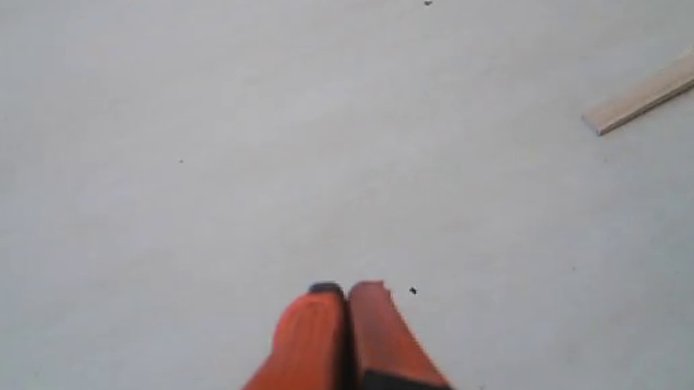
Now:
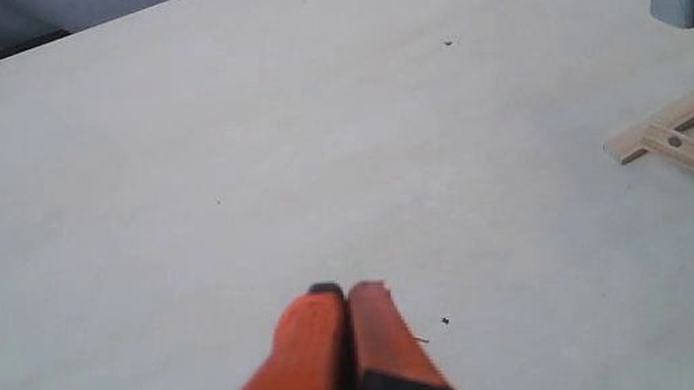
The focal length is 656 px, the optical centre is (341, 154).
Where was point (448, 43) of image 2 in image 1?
[427, 3]
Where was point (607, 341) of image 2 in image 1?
[578, 315]
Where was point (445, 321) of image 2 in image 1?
[413, 290]
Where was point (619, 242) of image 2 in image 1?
[594, 215]
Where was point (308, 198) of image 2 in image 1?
[277, 160]
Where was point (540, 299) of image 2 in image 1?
[512, 272]
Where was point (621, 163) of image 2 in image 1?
[599, 134]
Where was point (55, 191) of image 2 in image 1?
[9, 145]
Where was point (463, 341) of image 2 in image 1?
[432, 312]
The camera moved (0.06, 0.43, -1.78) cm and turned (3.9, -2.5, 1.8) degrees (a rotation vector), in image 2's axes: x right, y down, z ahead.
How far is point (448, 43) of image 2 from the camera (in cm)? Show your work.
Same point in image 1: (427, 3)
Lens distortion: small
With the camera's turn undone = (427, 3) rotated by (-3.9, 2.5, -1.8) degrees = (451, 46)
Shift in x = 451 - 448 = 3 px, too small to triangulate
Depth ≈ 53.1 cm
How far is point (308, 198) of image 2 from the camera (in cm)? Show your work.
Same point in image 1: (277, 160)
Lens distortion: small
With the camera's turn undone = (277, 160) rotated by (-3.9, 2.5, -1.8) degrees = (307, 206)
Shift in y = 206 - 198 = 8 px, too small to triangulate
Depth ≈ 45.0 cm
